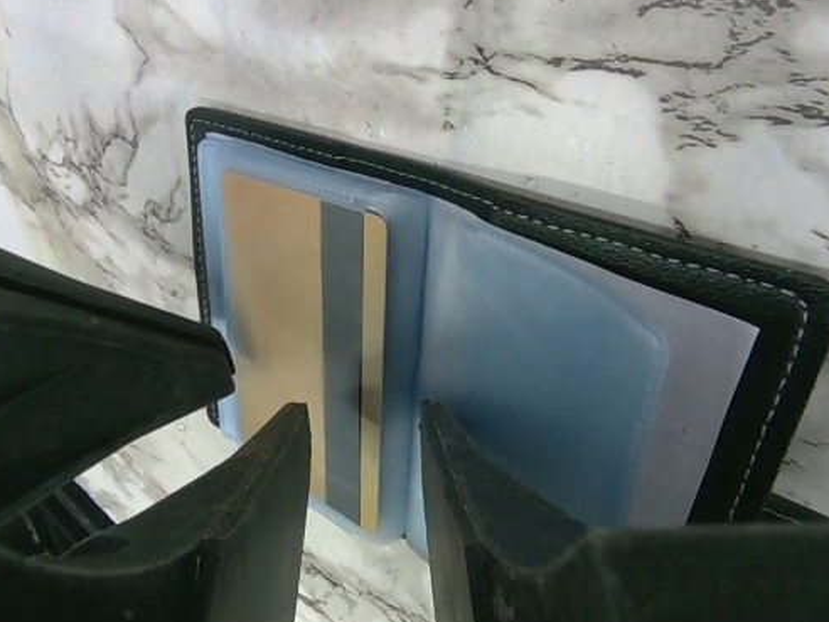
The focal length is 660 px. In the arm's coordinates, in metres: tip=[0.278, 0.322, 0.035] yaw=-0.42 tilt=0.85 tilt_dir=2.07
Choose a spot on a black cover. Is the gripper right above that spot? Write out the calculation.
Black cover: at (796, 307)
Where the gripper would land: (383, 403)
Gap right in the image: about 0.075 m
Gap up in the image: about 0.040 m
Image right, in the arm's axes = (cos(yaw), sin(yaw)) = (cos(-0.42), sin(-0.42)) = (0.913, -0.408)
Image up, in the arm's axes = (-sin(yaw), cos(yaw)) = (0.408, 0.913)
Move = gap right * image right + gap up * image up = 0.075 * (0.913, -0.408) + 0.040 * (0.408, 0.913) = (0.085, 0.006) m
New position = tip + move = (0.278, 0.322) + (0.085, 0.006) = (0.363, 0.328) m
Length of the move = sqrt(0.085^2 + 0.006^2) = 0.085 m
Lined up (within 0.02 m)? 0.085 >= 0.02, so no
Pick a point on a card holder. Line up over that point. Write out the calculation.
Card holder: at (646, 408)
Where the gripper would land: (383, 403)
Gap right in the image: about 0.058 m
Gap up in the image: about 0.018 m
Image right, in the arm's axes = (cos(yaw), sin(yaw)) = (cos(-0.42), sin(-0.42)) = (0.913, -0.408)
Image up, in the arm's axes = (-sin(yaw), cos(yaw)) = (0.408, 0.913)
Move = gap right * image right + gap up * image up = 0.058 * (0.913, -0.408) + 0.018 * (0.408, 0.913) = (0.060, -0.007) m
New position = tip + move = (0.278, 0.322) + (0.060, -0.007) = (0.338, 0.315) m
Length of the move = sqrt(0.060^2 + (-0.007)^2) = 0.060 m
Lined up already (within 0.02 m)? 0.060 >= 0.02, so no
